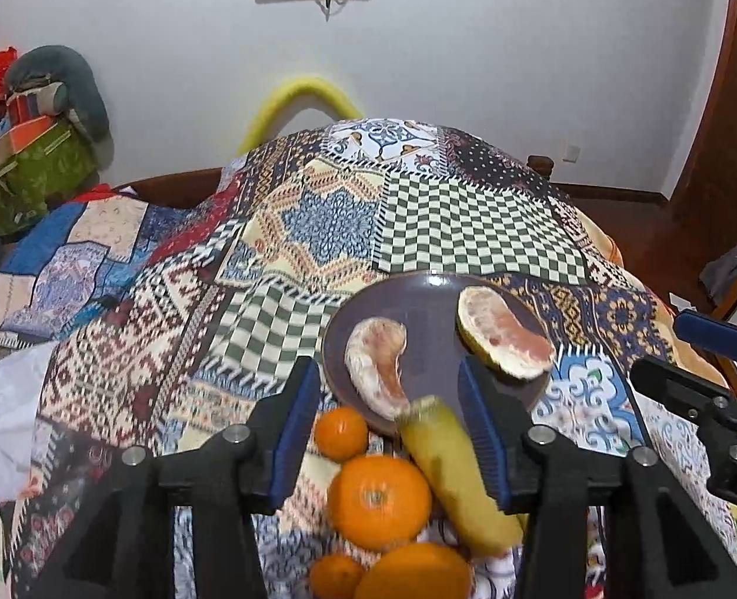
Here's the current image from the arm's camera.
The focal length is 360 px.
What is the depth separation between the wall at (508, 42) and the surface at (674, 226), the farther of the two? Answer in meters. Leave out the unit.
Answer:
0.471
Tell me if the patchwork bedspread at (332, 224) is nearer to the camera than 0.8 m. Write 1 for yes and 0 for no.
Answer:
1
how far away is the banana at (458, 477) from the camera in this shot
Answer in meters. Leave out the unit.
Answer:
0.190
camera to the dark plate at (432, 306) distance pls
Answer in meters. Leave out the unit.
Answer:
0.340
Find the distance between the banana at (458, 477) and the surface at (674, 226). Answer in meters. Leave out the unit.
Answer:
2.282
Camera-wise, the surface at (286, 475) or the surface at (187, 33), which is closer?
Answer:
surface at (286, 475)
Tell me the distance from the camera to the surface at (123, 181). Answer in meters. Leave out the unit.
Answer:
1.331
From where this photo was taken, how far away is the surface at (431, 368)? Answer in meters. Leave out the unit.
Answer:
0.293
